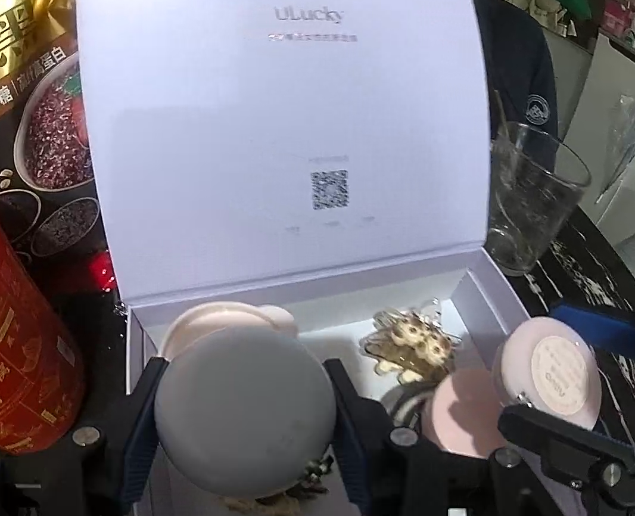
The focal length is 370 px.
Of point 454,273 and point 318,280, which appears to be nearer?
point 318,280

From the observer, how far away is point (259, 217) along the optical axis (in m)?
0.17

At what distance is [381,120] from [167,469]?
21.7 cm

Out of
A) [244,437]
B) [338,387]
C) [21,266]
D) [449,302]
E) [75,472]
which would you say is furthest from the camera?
[449,302]

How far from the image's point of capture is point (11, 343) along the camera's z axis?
0.364 feet

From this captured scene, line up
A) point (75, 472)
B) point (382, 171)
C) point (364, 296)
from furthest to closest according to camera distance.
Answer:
point (364, 296), point (382, 171), point (75, 472)

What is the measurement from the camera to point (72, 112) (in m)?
0.15

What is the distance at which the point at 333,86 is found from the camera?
0.544 ft

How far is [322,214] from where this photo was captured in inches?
7.28

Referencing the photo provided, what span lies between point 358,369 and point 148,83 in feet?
0.65

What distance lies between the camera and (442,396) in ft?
0.52

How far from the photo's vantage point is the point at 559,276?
30.9cm

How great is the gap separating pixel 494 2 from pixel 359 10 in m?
0.57

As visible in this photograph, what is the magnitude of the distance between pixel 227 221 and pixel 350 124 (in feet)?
0.26

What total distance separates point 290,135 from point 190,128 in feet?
0.15

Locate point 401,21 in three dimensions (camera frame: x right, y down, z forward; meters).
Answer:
(0.052, -0.127, 0.165)

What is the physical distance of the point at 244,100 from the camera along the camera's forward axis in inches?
6.10

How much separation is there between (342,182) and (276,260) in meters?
0.05

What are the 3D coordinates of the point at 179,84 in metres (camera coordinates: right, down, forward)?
(-0.059, -0.079, 0.143)

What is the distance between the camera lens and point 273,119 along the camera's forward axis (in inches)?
6.37

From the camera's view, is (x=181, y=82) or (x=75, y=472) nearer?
(x=75, y=472)

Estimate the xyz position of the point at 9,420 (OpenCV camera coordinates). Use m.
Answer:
(-0.143, 0.080, 0.115)

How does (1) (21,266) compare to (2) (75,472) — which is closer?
(2) (75,472)
